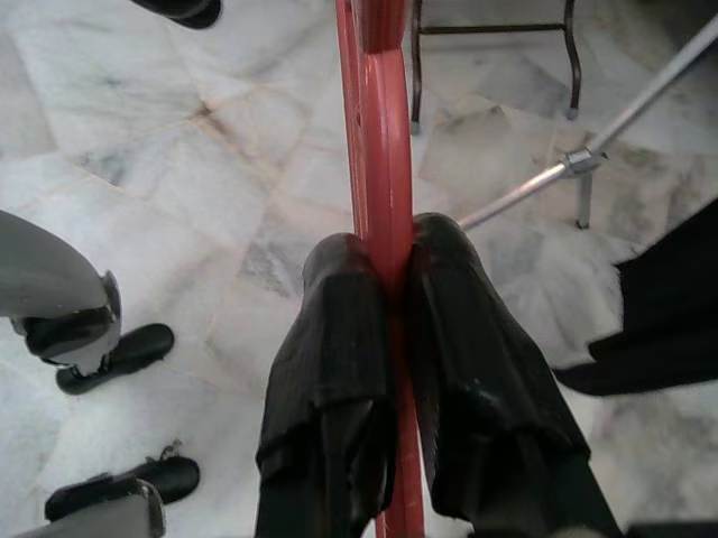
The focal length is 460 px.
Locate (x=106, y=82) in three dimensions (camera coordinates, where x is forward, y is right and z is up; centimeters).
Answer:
(94.8, -54.1, 39.1)

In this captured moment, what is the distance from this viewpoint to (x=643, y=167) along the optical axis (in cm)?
114.1

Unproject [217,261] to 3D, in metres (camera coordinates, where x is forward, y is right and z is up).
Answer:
(0.860, -0.274, 0.007)

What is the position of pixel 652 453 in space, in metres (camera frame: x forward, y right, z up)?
(0.894, 0.586, -0.377)

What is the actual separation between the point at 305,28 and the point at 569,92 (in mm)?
707

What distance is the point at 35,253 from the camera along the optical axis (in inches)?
14.66

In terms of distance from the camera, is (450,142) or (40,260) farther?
(450,142)

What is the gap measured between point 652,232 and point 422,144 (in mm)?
595

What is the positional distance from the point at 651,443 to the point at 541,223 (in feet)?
1.65

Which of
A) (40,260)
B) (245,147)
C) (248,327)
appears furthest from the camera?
(245,147)

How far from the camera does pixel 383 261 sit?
81 mm

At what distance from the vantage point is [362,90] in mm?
79

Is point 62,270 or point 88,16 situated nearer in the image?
point 62,270

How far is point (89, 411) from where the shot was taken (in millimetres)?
728

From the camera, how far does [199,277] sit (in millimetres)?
844

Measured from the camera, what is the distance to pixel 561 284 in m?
0.98

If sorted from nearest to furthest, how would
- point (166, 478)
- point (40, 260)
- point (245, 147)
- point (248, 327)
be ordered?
point (40, 260) < point (166, 478) < point (248, 327) < point (245, 147)

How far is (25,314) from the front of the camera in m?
0.42

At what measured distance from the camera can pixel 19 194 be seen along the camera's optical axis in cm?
84.4

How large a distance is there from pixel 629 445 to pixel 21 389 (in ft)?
3.65

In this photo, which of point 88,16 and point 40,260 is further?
point 88,16

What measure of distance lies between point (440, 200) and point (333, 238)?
93.2 centimetres

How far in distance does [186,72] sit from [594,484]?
3.656 ft
